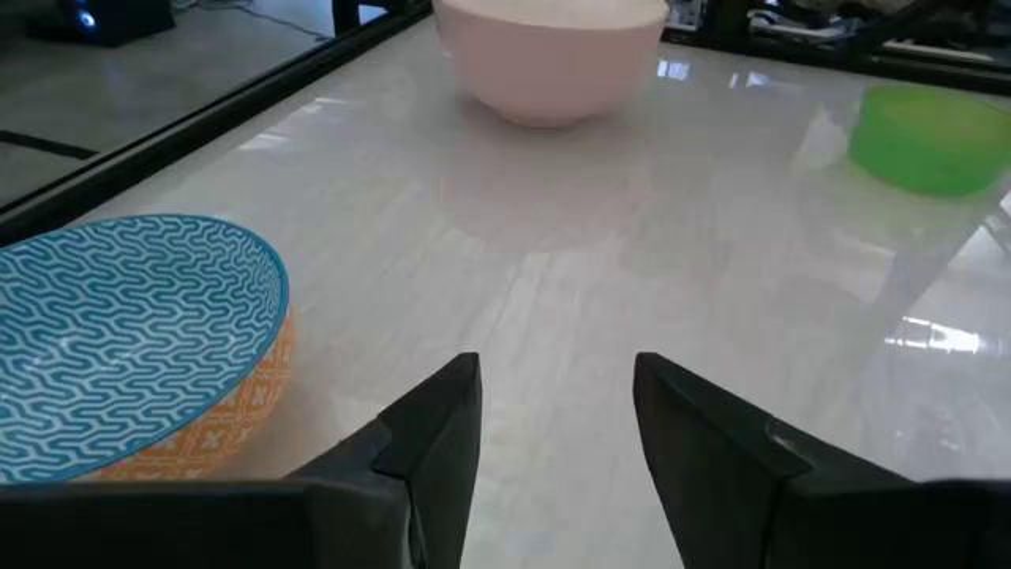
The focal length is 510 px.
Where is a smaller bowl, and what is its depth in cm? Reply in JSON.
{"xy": [553, 71], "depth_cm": 37.0}
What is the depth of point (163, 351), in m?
0.228
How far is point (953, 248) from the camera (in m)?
0.372
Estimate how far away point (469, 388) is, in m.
0.089
